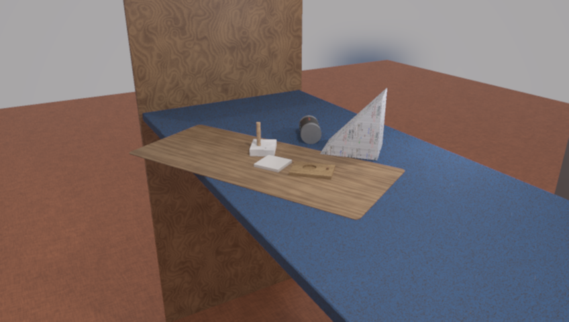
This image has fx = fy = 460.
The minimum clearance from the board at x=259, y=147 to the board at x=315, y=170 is 3.0 inches.
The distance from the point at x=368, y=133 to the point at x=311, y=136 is 7.2 inches.
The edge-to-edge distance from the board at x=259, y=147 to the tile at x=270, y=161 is 0.3 inches.
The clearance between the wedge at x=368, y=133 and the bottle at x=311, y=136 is 0.9 inches.
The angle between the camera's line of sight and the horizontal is 23°.
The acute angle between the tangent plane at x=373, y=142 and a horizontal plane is 90°.
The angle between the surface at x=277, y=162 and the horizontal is 0°.
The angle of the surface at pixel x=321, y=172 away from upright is 88°.
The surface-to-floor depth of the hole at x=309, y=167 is 0.2 inches.
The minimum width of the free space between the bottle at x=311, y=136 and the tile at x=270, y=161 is 5.1 inches.
